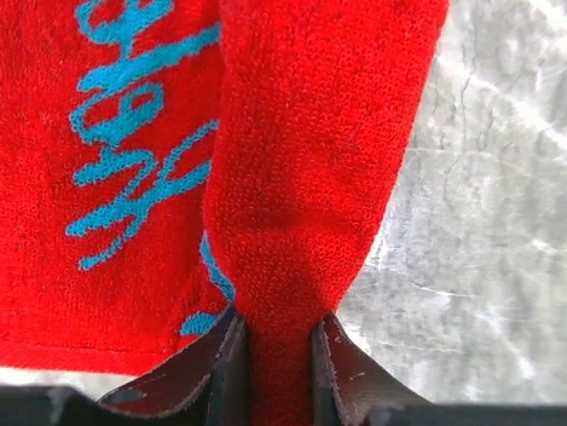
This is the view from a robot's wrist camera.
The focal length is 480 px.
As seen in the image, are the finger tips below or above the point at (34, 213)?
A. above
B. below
B

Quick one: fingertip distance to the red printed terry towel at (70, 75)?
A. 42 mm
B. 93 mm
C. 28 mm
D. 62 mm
B

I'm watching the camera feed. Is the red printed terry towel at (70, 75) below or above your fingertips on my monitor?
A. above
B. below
A

